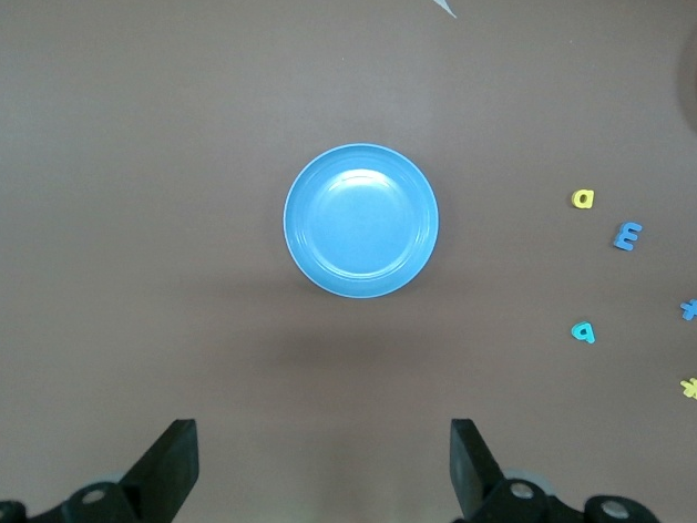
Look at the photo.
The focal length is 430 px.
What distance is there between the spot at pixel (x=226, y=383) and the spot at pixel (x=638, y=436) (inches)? 24.1 in
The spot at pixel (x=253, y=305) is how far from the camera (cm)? 59.3 cm
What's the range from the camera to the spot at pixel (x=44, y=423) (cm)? 62.4 cm
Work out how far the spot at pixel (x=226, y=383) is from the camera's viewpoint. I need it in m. 0.612 m
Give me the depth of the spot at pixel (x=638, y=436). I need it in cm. 62.5 cm
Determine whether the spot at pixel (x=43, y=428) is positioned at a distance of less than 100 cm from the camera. yep
